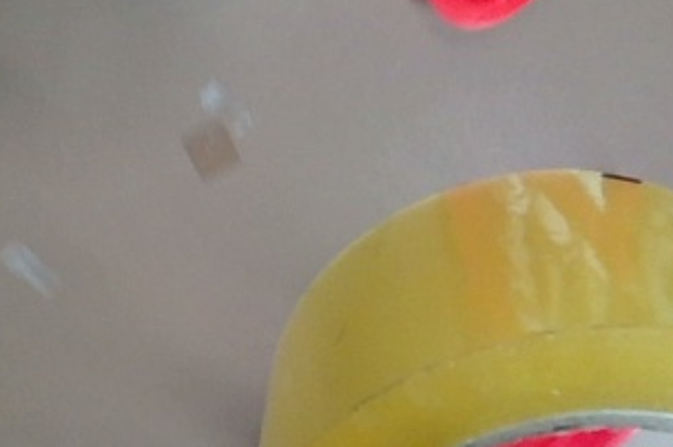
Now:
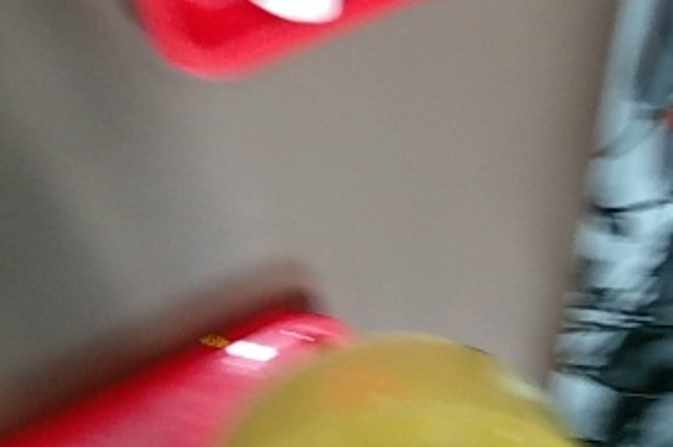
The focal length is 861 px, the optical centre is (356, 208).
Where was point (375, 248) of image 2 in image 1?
out of view
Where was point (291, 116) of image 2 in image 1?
[569, 38]
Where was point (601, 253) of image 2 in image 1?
out of view
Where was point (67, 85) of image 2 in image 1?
[368, 69]
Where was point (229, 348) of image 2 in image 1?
hidden
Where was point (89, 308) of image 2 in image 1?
hidden
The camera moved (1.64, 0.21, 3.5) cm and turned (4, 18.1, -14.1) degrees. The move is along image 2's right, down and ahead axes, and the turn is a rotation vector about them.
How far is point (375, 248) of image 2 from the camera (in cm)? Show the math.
In image 1: out of view, so can't triangulate
Depth by eye ≈ 62.3 cm
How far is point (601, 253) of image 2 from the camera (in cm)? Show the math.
In image 1: out of view, so can't triangulate
Depth by eye ≈ 80.0 cm
